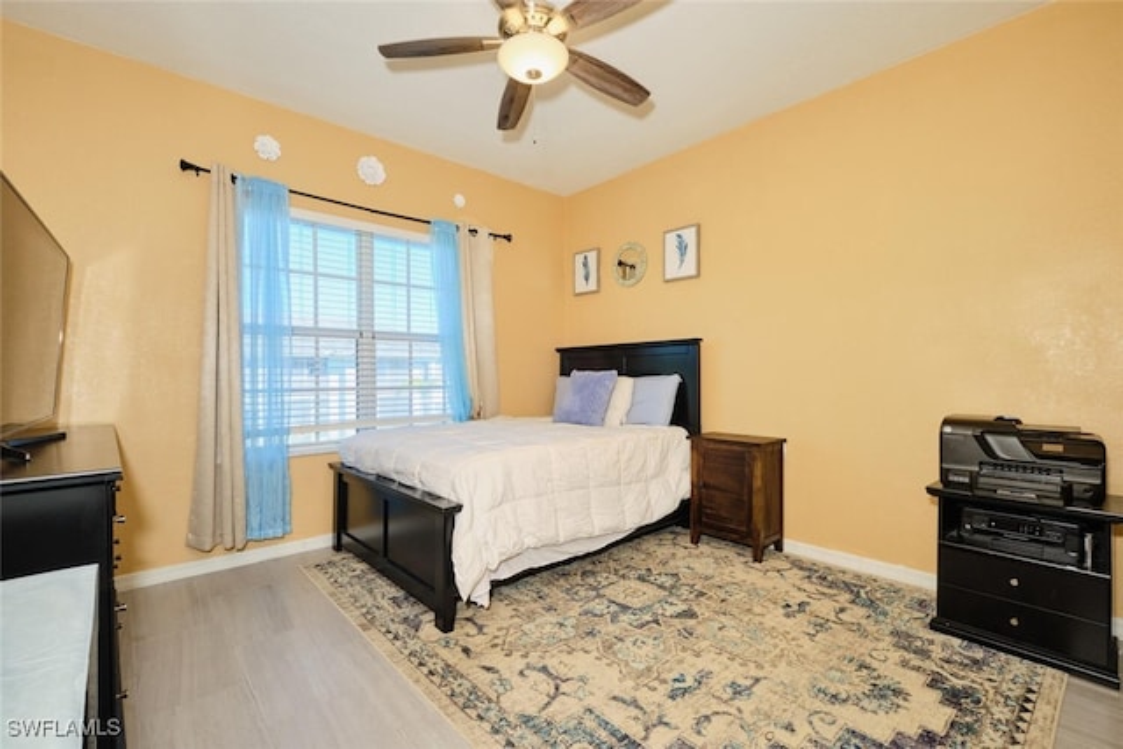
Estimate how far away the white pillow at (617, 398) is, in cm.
369.9
